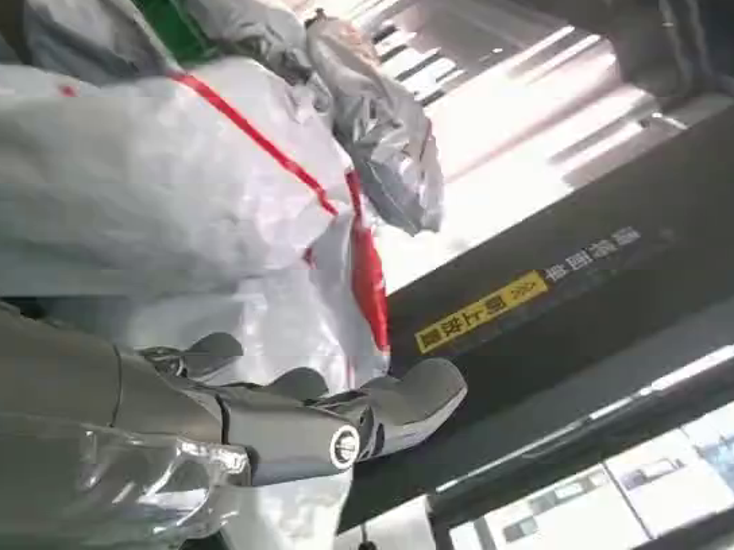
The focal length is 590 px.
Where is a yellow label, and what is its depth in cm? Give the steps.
Location: (526, 287)
Opposite edges: (418, 344), (543, 279)
Size in pixels = sqrt((543 - 418)^2 + (344 - 279)^2) = 141 px
True size: about 9.1 cm
Depth = focal length * true size / size in pixels = 590 * 9.1 / 141 = 38.1 cm
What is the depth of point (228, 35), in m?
0.50
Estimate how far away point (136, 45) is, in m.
0.21
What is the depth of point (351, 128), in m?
0.52
